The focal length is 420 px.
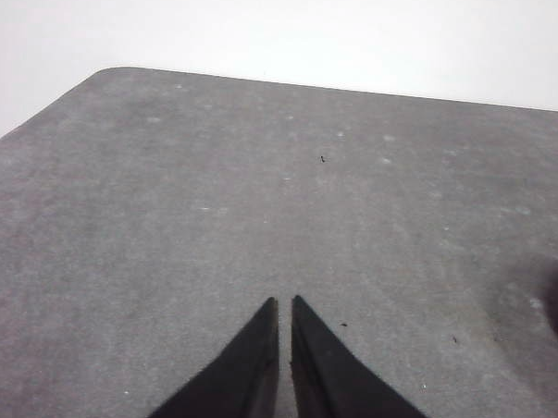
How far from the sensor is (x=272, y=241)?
34.4 cm

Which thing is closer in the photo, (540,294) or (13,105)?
(540,294)

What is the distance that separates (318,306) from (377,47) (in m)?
0.53

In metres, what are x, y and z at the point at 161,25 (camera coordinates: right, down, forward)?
(-0.183, -0.286, 0.660)

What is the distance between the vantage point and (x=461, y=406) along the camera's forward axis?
23.3 cm

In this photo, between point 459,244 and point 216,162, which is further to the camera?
point 216,162

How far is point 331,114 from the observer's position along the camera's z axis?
24.10 inches

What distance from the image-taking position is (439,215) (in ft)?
1.33

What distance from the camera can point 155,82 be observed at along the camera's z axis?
0.66m

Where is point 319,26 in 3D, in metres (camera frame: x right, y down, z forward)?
(0.064, -0.287, 0.661)

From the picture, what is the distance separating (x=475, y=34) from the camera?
669 millimetres

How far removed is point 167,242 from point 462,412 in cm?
23.1

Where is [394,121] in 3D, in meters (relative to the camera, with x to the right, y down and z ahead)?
(0.168, -0.128, 0.610)

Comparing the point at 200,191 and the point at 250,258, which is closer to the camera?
the point at 250,258

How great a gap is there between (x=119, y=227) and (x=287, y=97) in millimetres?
395

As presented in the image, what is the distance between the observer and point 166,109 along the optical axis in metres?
0.57

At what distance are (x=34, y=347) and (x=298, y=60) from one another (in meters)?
0.58

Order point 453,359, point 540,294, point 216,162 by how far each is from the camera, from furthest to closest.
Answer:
point 216,162 → point 540,294 → point 453,359

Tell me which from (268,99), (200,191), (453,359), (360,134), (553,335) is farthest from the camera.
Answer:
(268,99)

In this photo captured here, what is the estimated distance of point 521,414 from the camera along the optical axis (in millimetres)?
232

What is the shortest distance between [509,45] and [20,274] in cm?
74.0

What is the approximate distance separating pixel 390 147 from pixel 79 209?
1.186 ft

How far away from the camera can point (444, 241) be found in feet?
1.20
